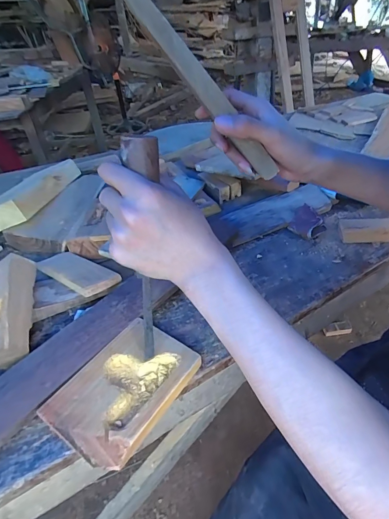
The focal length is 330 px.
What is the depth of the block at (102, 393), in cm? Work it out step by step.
Opposite edges: (172, 337), (72, 447)
Physical size ≈ 16.9 cm
Apparent size = sqrt((172 - 72)^2 + (447 - 337)^2) = 149 px
Distance from the camera = focal length * physical size / apparent size = 330 * 16.9 / 149 = 37.4 cm
